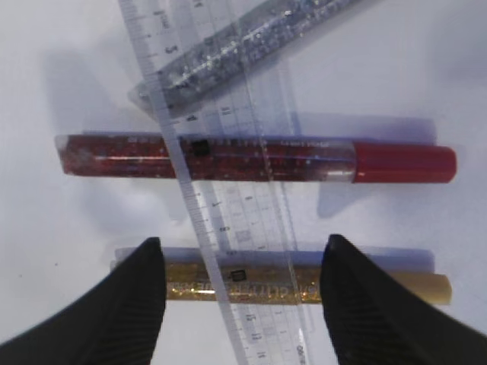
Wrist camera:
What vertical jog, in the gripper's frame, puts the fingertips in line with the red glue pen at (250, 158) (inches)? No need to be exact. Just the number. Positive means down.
-1

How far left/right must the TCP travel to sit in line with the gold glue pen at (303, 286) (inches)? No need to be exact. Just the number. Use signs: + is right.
1

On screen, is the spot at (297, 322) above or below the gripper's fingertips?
below

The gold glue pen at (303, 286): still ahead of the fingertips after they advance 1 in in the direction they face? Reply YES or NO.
NO

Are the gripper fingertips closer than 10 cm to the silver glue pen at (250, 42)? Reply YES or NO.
YES

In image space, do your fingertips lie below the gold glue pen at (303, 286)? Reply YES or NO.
NO

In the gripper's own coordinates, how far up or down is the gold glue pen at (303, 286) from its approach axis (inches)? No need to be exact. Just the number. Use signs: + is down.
1

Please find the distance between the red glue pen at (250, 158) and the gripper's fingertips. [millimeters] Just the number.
29

